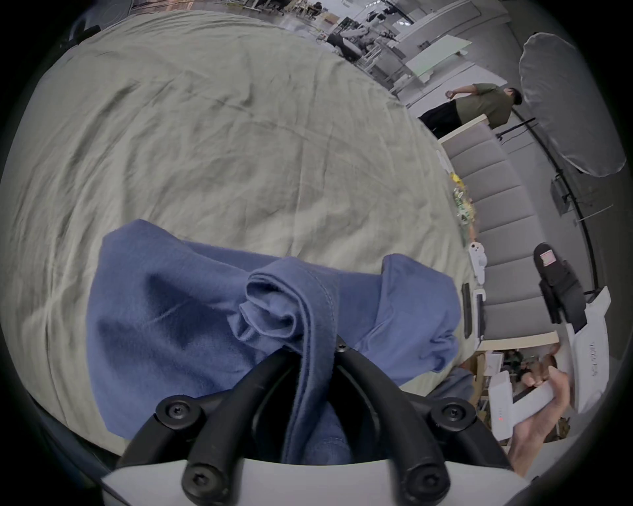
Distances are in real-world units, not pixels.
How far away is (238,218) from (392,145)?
351mm

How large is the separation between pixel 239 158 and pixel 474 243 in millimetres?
755

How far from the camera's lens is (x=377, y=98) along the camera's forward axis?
403mm

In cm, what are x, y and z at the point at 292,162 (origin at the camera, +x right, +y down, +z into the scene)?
(-2.4, -9.2, 17.4)

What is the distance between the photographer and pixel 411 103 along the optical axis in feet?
7.29

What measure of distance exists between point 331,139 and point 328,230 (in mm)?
131

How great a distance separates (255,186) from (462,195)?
685 millimetres

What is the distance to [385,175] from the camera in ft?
0.89

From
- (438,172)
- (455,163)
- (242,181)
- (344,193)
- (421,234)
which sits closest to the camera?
(242,181)

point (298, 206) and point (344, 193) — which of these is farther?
point (344, 193)

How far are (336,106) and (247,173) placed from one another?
0.23 m

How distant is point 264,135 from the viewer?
0.16 metres

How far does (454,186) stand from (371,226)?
589mm

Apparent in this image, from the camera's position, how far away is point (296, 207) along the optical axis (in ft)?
0.56

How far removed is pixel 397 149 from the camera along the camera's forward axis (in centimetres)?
33.5

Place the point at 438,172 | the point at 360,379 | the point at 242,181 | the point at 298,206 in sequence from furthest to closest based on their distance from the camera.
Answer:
the point at 438,172
the point at 298,206
the point at 242,181
the point at 360,379

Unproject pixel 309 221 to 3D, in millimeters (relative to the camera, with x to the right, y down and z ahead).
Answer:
(-7, -31, 176)

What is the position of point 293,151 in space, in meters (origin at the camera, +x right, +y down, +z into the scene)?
(-0.025, -0.108, 0.178)

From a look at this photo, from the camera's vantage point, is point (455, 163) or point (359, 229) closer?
point (359, 229)

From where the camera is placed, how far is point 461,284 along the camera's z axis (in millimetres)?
386

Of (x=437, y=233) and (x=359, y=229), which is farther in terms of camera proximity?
(x=437, y=233)

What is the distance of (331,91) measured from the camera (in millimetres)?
268

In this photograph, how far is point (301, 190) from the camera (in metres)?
0.17
